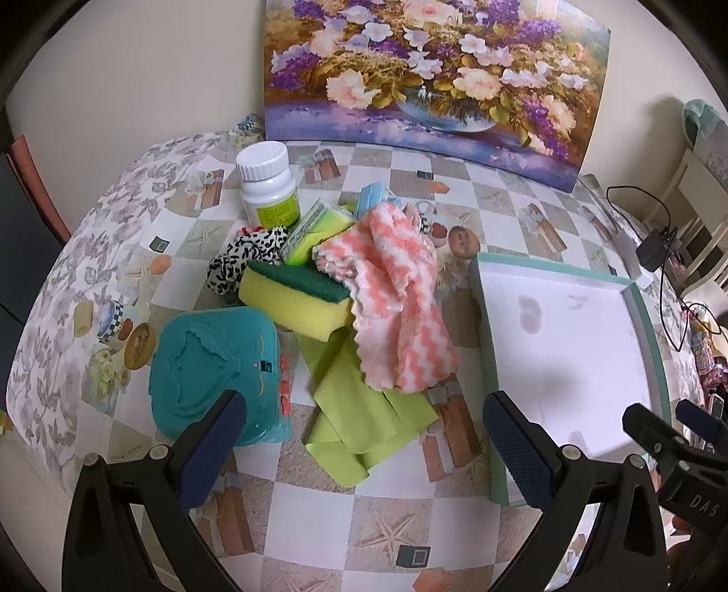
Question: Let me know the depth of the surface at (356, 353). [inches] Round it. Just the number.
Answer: 8

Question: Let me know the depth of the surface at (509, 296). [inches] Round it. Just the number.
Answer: 11

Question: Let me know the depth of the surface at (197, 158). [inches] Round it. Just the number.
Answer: 16

